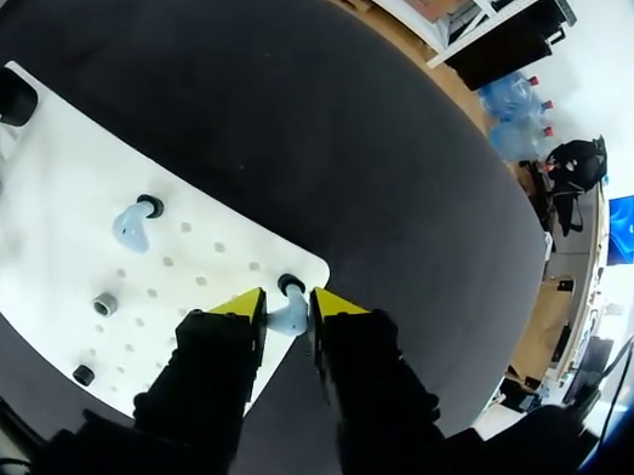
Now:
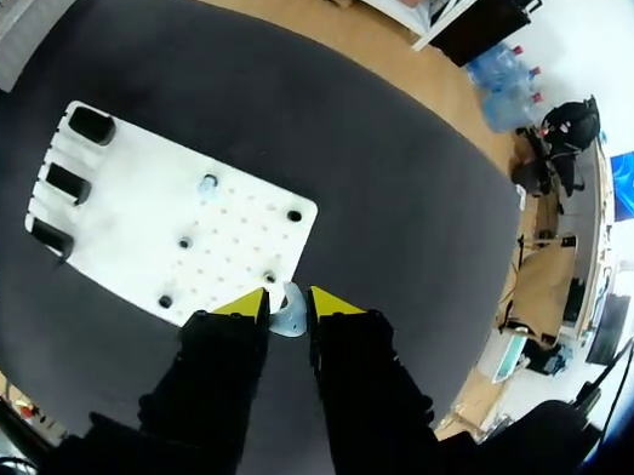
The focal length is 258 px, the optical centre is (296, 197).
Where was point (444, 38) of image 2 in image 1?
[460, 58]
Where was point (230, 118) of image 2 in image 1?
[201, 99]
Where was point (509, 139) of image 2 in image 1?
[514, 171]
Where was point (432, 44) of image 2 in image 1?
[447, 63]
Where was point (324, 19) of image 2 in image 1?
hidden
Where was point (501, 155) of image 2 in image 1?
hidden
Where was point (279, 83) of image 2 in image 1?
[290, 55]
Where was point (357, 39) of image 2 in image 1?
hidden
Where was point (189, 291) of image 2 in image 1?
[115, 369]
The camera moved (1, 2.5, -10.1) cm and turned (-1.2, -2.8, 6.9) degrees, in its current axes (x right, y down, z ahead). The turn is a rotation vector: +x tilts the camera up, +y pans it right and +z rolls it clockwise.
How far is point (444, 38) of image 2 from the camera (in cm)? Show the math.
In image 1: (460, 58)
Lens distortion: too large to triangulate
Depth ~ 120.9 cm
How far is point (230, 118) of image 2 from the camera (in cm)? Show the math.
In image 1: (201, 99)
Lens distortion: too large to triangulate
Depth ~ 23.4 cm
